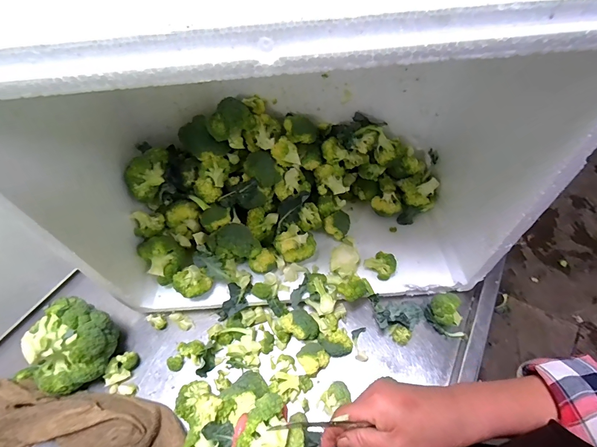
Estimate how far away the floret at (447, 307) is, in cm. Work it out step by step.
Edge pixels: (445, 293), (445, 326)
Physical size ≈ 5.2 cm
Size in the image = 326 - 293 = 33 px
Focal length ≈ 320 px
Distance = focal length * physical size / size in the image = 320 * 5.2 / 33 = 50.4 cm
